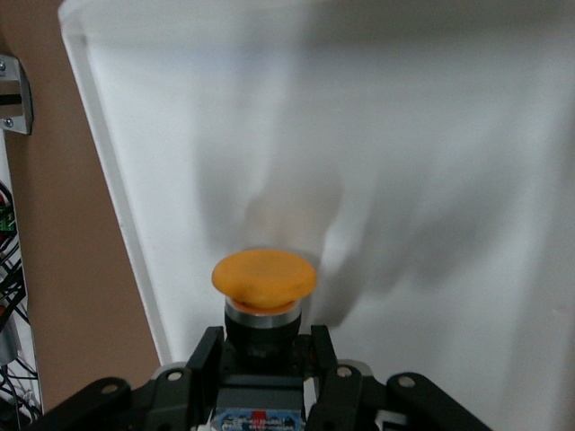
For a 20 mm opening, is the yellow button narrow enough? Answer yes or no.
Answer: no
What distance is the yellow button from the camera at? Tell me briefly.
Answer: Approximately 128 mm.
